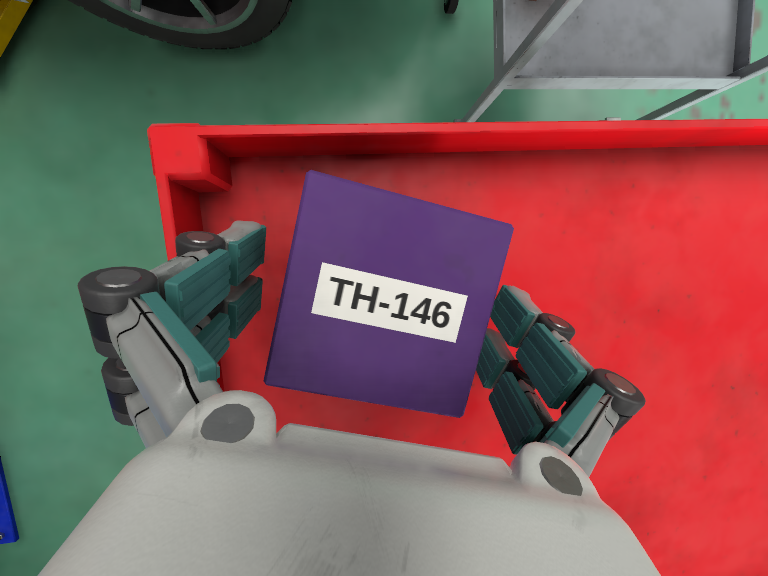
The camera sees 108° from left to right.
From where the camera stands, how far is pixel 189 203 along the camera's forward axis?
16.1cm

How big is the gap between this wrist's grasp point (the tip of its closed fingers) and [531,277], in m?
0.122

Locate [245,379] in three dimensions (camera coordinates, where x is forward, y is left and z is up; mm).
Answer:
(188, 93, -61)

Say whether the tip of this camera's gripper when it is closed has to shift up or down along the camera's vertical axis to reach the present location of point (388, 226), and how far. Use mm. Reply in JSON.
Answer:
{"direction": "up", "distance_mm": 28}

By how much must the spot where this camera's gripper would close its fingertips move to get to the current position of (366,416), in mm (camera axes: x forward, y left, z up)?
(51, 10, -87)

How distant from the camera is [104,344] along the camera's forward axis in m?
0.071

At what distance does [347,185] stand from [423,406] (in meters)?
0.094

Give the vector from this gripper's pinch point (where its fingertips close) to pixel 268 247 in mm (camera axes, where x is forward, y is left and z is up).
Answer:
(31, 72, 31)

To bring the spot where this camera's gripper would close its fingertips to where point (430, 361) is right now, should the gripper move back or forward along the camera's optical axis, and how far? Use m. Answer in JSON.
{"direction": "back", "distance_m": 0.033}

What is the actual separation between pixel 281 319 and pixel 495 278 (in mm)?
87

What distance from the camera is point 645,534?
0.780 feet

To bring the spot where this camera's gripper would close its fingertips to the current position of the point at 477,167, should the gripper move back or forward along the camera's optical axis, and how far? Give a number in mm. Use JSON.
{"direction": "forward", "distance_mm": 40}

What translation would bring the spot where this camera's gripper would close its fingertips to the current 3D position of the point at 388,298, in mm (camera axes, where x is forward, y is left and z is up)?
(-38, -4, 0)

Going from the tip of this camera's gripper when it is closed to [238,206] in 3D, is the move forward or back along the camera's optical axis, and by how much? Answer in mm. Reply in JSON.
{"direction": "forward", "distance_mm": 27}

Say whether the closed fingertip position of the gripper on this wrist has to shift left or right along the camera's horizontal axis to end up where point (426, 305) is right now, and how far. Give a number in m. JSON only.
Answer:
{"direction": "right", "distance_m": 0.020}

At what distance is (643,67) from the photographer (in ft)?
2.320

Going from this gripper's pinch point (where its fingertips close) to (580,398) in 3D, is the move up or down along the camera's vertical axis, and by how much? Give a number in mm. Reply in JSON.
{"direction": "down", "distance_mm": 27}

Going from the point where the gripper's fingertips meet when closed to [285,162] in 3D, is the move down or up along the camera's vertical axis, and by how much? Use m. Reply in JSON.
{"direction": "up", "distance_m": 0.083}

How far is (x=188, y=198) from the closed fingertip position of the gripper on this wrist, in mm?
124

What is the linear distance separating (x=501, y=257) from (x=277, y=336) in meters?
0.094
